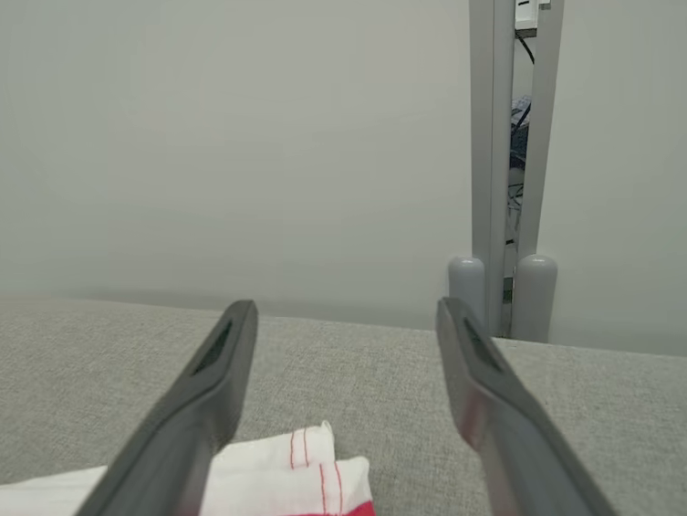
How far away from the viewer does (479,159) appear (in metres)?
0.386

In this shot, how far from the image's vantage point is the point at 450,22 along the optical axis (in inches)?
12.78

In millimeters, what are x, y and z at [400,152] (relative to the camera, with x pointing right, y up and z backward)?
(51, 94, -399)

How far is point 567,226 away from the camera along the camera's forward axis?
0.401 m

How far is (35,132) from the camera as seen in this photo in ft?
1.637

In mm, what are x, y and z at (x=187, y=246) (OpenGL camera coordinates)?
(-187, 14, -537)

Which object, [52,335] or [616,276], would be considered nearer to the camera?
[52,335]

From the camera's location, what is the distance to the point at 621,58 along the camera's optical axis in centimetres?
30.6

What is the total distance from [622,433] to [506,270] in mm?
263

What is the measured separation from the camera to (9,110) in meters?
0.491

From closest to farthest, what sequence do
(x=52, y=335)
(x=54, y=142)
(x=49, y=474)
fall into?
(x=49, y=474) → (x=52, y=335) → (x=54, y=142)

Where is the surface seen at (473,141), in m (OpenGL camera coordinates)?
(0.110, 0.099, -0.376)

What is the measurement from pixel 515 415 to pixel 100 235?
0.604 meters

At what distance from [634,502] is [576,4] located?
0.297 m

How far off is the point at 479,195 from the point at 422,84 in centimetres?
11.3

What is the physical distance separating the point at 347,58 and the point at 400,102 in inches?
2.24

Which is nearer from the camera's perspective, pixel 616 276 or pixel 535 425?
pixel 535 425

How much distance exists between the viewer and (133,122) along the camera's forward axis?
0.455m

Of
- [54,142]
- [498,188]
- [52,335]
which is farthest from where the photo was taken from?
[54,142]

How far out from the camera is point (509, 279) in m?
0.461

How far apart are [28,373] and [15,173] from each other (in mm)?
389

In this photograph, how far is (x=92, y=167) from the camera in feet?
1.662

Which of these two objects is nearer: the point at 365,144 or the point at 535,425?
the point at 535,425
